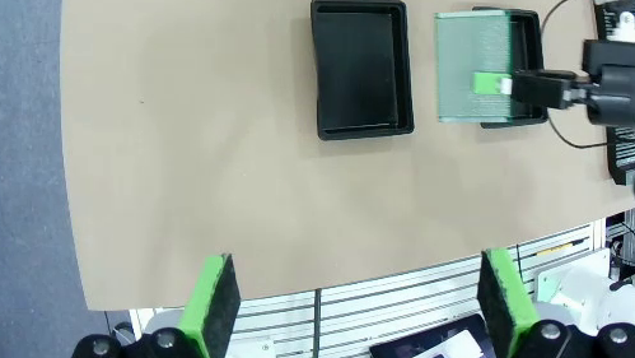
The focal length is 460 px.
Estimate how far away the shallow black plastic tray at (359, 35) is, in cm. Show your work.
True size: about 13.1 cm
Edges: (316, 70), (409, 64)
Size in pixels = sqrt((409 - 316)^2 + (70 - 64)^2) = 93 px
Depth = focal length * true size / size in pixels = 460 * 13.1 / 93 = 64.8 cm
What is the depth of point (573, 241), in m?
0.96
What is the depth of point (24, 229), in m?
1.17
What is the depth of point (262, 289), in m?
0.59
